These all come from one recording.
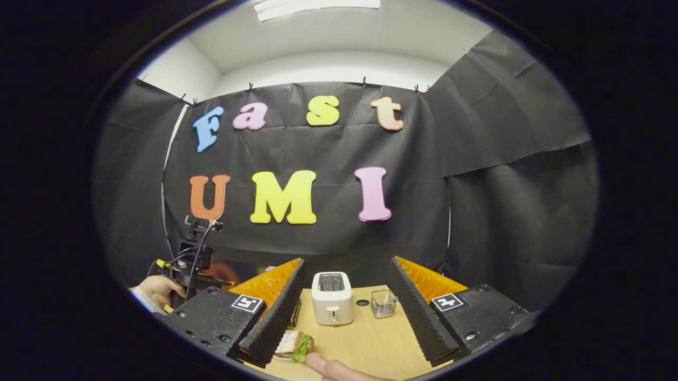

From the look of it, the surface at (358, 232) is 80.9 centimeters from the camera.
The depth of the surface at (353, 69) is 108.2 centimeters.
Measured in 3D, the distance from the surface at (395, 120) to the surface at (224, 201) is 112.0 centimeters.
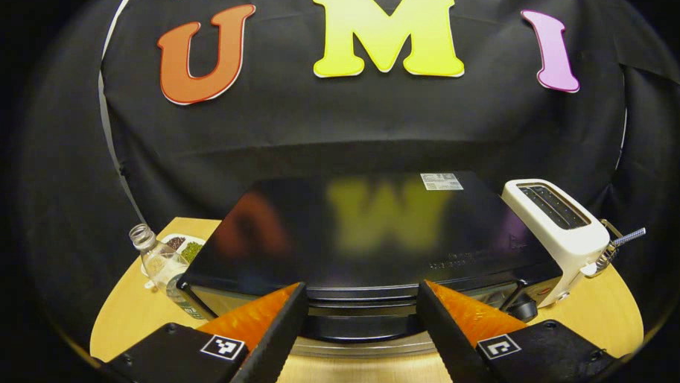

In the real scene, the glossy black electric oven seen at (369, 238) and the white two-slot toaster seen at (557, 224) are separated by 24.9 centimeters, point to point.
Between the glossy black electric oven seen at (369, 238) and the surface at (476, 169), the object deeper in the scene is the surface at (476, 169).
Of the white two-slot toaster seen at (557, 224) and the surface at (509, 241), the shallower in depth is the surface at (509, 241).
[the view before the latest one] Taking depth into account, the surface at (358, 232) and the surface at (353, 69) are 146.4 centimeters apart.
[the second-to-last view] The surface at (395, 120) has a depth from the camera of 89.6 centimeters.
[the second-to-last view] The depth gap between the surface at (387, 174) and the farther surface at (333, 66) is 22.2 centimeters.
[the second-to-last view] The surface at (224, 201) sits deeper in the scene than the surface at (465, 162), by 12.6 centimeters.
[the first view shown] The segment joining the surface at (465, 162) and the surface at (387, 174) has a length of 42.4 centimeters.
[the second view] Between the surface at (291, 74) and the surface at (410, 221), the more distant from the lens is the surface at (291, 74).
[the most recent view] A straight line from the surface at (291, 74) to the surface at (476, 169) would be 50.5 centimeters long.
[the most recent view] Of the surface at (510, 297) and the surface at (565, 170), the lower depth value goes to the surface at (510, 297).
